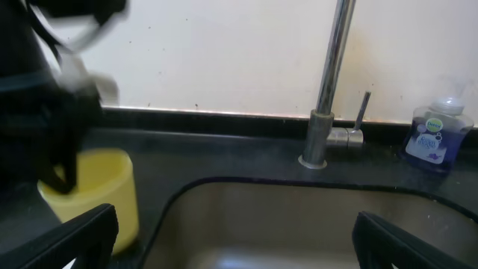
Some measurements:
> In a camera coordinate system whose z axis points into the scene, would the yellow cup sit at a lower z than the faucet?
Yes
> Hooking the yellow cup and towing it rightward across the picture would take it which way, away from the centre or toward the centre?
Toward the centre
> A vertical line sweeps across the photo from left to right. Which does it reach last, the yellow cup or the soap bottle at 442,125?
The soap bottle
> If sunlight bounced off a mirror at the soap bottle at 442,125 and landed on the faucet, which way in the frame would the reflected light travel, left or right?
Left
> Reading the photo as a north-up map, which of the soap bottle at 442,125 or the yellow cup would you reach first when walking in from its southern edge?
The yellow cup
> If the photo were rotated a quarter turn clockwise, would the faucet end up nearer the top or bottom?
Bottom
